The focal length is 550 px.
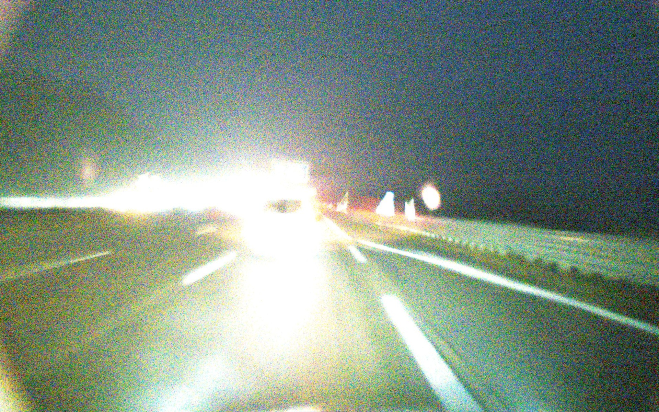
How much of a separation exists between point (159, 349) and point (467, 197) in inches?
1041

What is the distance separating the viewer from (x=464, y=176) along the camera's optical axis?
3068 cm

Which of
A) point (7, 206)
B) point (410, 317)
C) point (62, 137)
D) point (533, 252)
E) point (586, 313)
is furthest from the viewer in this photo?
point (62, 137)

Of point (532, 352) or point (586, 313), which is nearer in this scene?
point (532, 352)

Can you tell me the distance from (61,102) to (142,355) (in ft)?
90.0

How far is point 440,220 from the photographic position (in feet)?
101

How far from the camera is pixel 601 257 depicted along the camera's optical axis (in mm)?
11107

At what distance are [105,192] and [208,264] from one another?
66.8ft

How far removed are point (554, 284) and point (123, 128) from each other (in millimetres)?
25785

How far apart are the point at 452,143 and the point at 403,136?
8.97 ft

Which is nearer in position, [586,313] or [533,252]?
[586,313]

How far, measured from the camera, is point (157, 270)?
41.1 feet

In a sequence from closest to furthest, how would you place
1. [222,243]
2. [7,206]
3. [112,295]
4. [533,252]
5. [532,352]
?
1. [532,352]
2. [112,295]
3. [222,243]
4. [533,252]
5. [7,206]

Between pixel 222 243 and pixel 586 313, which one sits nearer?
pixel 586 313

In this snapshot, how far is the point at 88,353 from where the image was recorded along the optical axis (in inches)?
220

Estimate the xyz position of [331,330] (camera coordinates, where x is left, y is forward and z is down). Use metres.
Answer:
(0.05, 6.86, 1.51)

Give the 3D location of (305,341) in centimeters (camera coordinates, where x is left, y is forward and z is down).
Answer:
(34, 636, 152)

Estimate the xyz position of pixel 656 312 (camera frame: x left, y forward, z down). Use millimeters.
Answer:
(-4918, 8466, 1607)

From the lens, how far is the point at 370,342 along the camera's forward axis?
6.36 meters

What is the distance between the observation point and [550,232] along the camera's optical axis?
1359cm

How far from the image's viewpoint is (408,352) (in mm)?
5924

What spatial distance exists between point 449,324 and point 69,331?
15.3 feet

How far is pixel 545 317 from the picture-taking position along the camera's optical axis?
314 inches
